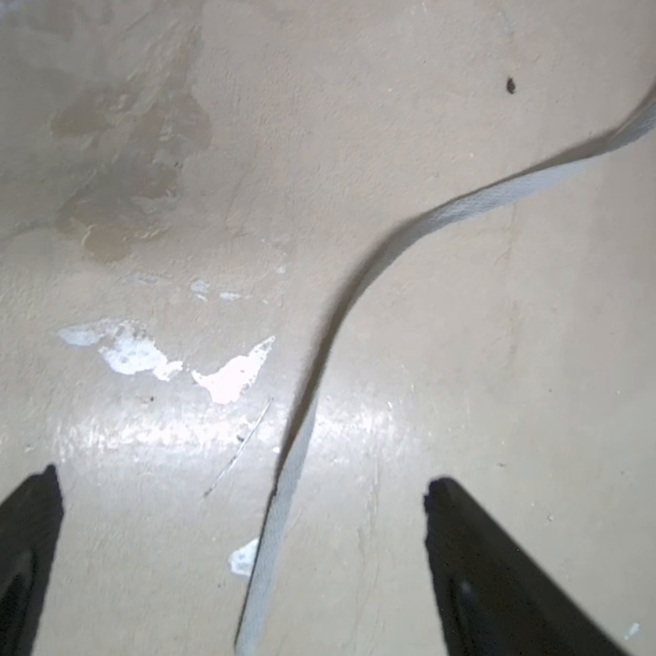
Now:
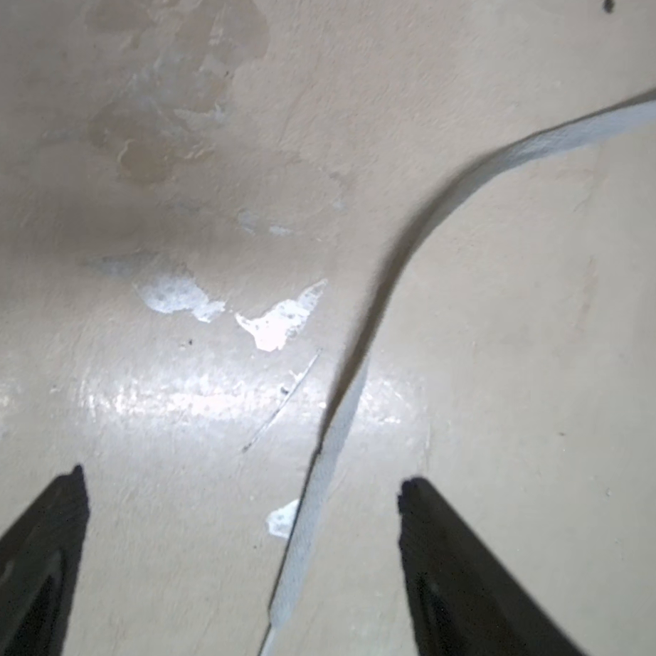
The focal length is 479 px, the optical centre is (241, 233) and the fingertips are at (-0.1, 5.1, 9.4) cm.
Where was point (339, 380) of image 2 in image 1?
[290, 426]
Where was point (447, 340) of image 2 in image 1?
[387, 384]
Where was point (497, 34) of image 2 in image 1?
[414, 117]
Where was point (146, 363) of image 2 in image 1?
[111, 421]
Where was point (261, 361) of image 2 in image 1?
[217, 412]
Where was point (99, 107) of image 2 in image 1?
[65, 198]
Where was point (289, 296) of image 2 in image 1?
[240, 353]
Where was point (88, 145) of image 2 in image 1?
[55, 232]
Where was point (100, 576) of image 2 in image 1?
[74, 621]
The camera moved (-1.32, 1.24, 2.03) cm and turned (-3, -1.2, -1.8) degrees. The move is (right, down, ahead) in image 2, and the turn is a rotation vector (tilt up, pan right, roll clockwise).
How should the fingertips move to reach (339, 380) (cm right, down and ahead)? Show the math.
Match in image 1: (290, 426)
Lens distortion: small
Corrected for the turn = (290, 426) rotated by (3, 1.2, 1.8) degrees = (294, 399)
Shift in x = 294 - 339 = -45 px
Pixels from centre = 294 - 241 = 53 px
Depth = (focal length * move right - pixels from centre * move ahead) / shift = (479 * (-1.32) - 53 * 2.03) / (-45) = (-632.28 - 107.59) / (-45) = -739.87 / (-45) = 16.4 cm
Right of the camera ~ 3.4 cm
Down from the camera ~ 4.7 cm
From the fingertips = (right, down, depth) - fingertips = (3.4, 4.7, 16.4) - (-0.1, 5.1, 9.4) = (3.5, -0.4, 7.0) cm
If I closed now, would that point be between the fingertips? no
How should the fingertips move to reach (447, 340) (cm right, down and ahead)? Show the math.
Match in image 1: (387, 384)
Lens distortion: small
Corrected for the turn = (387, 384) rotated by (3, 1.2, 1.8) degrees = (391, 362)
Shift in x = 391 - 447 = -56 px
Pixels from centre = 391 - 241 = 150 px
Depth = (focal length * move right - pixels from centre * move ahead) / shift = (479 * (-1.32) - 150 * 2.03) / (-56) = (-632.28 - 304.5) / (-56) = -936.78 / (-56) = 16.7 cm
Right of the camera ~ 7.2 cm
Down from the camera ~ 3.5 cm
From the fingertips = (right, down, depth) - fingertips = (7.2, 3.5, 16.7) - (-0.1, 5.1, 9.4) = (7.3, -1.6, 7.3) cm
If I closed now, would that point be between the fingertips? no
